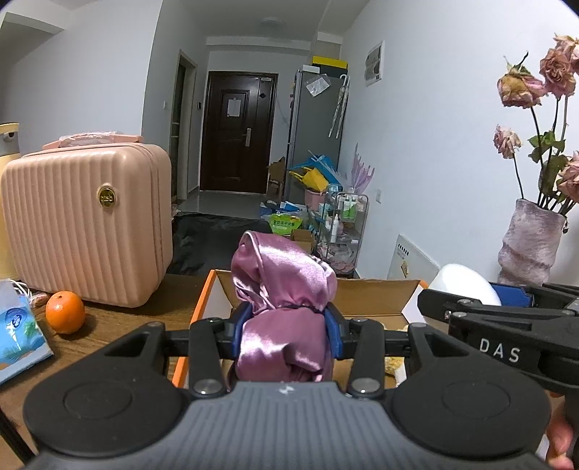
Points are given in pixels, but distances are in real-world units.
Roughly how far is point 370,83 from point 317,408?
7.581 feet

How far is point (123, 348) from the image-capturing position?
74mm

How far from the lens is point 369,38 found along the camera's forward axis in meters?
1.815

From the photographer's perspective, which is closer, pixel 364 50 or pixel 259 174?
pixel 364 50

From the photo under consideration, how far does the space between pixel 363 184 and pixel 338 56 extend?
2101mm

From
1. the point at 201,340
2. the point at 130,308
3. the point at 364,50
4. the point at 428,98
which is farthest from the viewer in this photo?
the point at 364,50

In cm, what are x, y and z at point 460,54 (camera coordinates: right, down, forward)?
(73.7, -80.0, 76.5)

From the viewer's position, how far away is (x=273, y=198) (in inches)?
167.16

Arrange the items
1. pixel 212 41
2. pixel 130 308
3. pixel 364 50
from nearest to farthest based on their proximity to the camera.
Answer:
pixel 130 308
pixel 364 50
pixel 212 41

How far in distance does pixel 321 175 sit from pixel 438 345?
2.451m

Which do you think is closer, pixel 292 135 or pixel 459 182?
pixel 459 182

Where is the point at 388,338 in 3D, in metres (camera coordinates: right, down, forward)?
(0.040, 0.039, 0.097)

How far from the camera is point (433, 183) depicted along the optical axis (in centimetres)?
109.2

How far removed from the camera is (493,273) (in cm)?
70.0

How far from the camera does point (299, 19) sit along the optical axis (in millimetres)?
2655

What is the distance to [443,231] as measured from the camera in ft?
3.316

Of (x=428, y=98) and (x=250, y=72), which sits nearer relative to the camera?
(x=428, y=98)

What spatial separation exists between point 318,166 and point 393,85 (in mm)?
1093

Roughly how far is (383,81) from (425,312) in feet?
6.475

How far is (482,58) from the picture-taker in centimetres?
64.4

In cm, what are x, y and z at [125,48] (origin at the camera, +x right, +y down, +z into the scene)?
(-154.8, -184.1, 173.4)

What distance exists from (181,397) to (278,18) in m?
3.963

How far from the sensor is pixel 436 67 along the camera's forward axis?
96.2 cm
